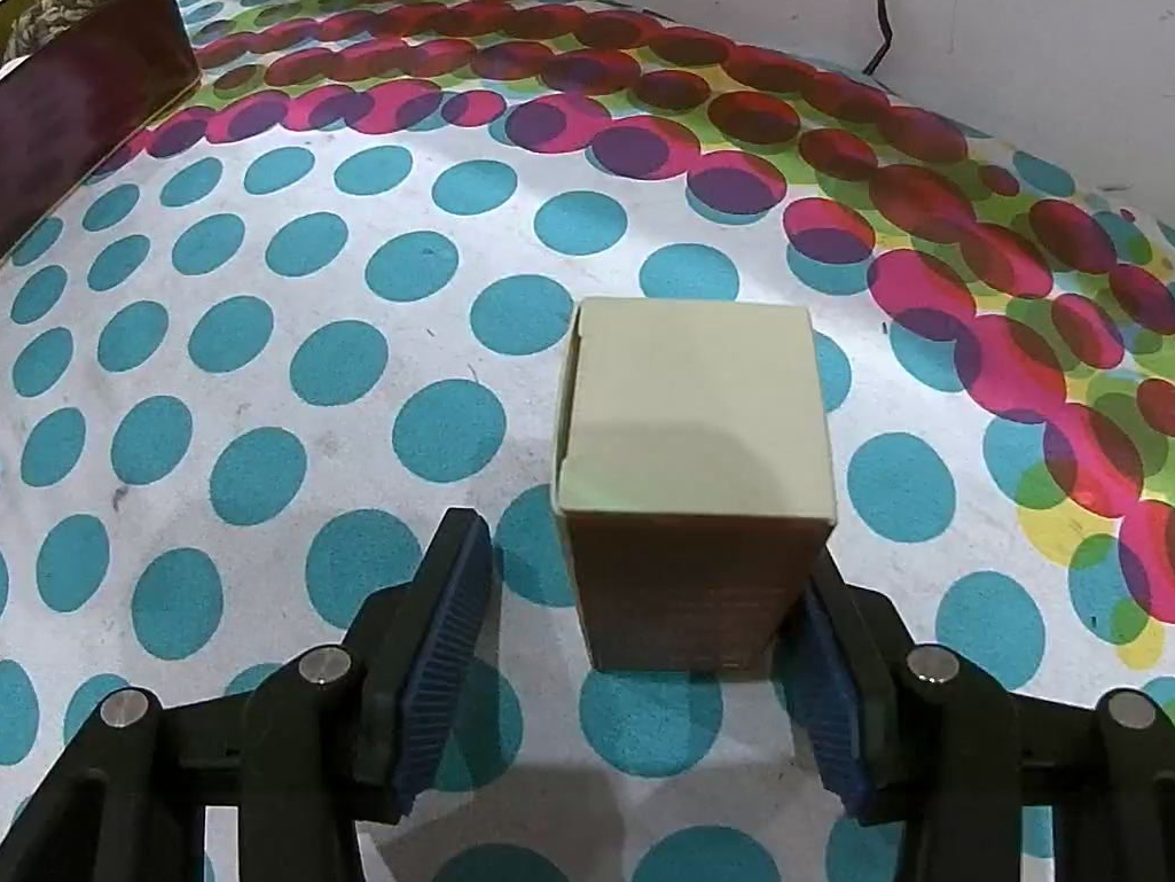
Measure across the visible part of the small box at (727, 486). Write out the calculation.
Actual size: about 2.8 cm
Edge pixels: (553, 482), (834, 489)
Apparent size = sqrt((834 - 553)^2 + (489 - 482)^2) = 281 px
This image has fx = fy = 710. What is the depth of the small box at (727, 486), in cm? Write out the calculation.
Distance = focal length * actual size / apparent size = 710 * 2.8 / 281 = 7.1 cm
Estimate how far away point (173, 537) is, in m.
0.125
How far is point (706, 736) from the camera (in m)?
0.106
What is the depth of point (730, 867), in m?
0.091
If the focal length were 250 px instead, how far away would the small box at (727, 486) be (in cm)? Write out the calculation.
Distance = focal length * actual size / apparent size = 250 * 2.8 / 281 = 2.5 cm
